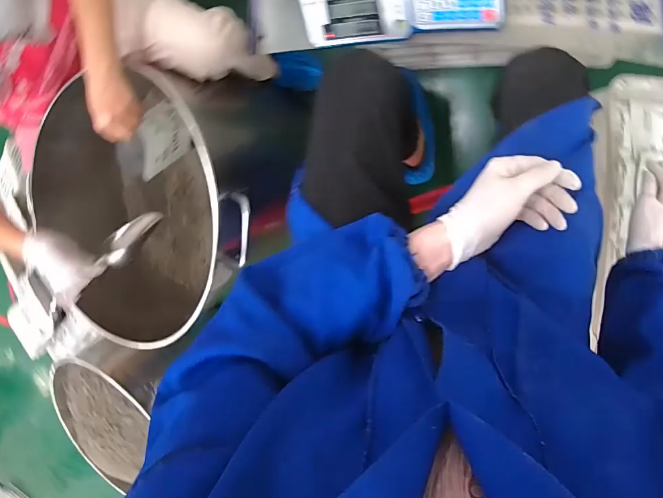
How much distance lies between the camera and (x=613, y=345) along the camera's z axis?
41.9 cm

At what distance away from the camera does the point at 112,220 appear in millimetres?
888

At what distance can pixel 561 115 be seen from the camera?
39.2 cm

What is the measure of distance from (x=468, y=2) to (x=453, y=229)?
33.8 cm

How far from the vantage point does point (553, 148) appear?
0.388 metres

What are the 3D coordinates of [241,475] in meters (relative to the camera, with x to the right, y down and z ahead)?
(-0.058, 0.136, 0.219)

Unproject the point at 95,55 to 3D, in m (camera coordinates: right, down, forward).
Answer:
(-0.360, -0.276, 0.486)

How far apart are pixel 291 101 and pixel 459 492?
786mm

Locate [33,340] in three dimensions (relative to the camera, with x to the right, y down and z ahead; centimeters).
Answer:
(-83.8, 25.0, 89.9)

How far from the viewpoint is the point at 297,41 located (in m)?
0.577

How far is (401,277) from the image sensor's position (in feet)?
1.212

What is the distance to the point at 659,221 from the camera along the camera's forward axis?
1.311ft

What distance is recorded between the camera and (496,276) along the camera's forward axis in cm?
40.3

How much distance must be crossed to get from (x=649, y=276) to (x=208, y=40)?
70.2 cm

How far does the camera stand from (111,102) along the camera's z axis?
20.50 inches
